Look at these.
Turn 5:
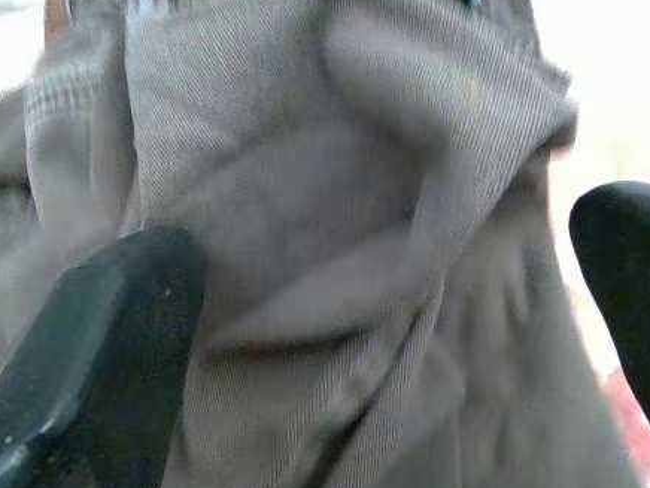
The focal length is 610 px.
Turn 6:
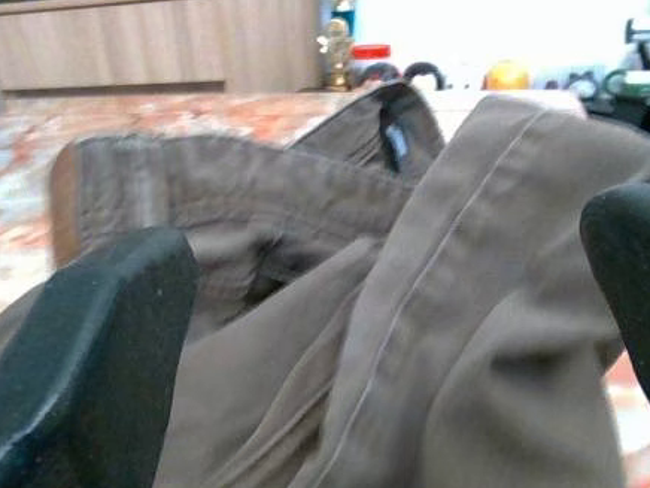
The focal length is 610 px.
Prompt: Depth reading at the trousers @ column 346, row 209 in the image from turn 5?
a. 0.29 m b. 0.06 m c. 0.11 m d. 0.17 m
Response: c

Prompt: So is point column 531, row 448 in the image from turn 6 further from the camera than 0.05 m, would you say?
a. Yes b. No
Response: a

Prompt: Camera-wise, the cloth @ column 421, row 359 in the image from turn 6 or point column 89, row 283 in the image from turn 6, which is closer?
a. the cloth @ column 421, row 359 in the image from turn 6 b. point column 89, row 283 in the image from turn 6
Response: b

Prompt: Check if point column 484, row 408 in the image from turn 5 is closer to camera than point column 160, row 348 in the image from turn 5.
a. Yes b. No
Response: b

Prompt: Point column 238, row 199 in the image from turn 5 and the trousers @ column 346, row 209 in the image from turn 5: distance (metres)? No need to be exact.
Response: 0.02 m.

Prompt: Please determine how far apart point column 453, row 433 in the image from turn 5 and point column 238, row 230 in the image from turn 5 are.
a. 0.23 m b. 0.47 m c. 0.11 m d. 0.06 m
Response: d

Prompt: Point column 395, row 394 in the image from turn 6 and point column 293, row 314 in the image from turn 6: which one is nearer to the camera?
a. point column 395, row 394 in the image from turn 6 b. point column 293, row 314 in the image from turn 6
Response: a

